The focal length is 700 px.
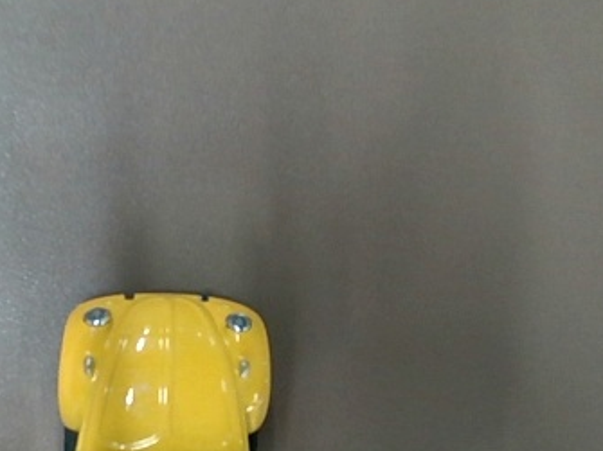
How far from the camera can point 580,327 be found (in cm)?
18.7

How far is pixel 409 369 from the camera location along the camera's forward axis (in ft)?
0.580

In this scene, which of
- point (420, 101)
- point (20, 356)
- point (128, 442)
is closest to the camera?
point (128, 442)

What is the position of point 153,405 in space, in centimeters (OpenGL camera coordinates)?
(-3.0, -3.6, -13.6)

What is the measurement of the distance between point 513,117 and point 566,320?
0.173ft

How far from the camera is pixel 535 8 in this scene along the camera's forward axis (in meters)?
0.184

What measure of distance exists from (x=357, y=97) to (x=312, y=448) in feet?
0.283

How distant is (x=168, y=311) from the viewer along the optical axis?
14.4 centimetres

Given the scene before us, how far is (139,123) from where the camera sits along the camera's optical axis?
0.162m

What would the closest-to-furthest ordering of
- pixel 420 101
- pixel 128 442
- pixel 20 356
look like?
pixel 128 442 → pixel 20 356 → pixel 420 101

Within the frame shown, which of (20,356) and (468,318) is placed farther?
(468,318)

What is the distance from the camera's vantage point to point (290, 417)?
17.0 centimetres

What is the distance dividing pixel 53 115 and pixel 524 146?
0.115m

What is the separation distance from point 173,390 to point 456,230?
82 millimetres

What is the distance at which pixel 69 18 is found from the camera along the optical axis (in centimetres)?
15.8

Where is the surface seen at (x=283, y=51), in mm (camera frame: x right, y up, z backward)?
(-5, 41, -170)

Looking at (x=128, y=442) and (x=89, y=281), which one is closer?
(x=128, y=442)

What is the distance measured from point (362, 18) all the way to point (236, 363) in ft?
0.288

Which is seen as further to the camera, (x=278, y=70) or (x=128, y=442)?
(x=278, y=70)

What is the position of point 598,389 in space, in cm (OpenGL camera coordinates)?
(7.5, -4.2, -18.8)

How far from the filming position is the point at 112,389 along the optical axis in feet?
0.446

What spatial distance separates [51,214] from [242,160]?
0.047 m

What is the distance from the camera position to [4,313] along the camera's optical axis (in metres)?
0.154
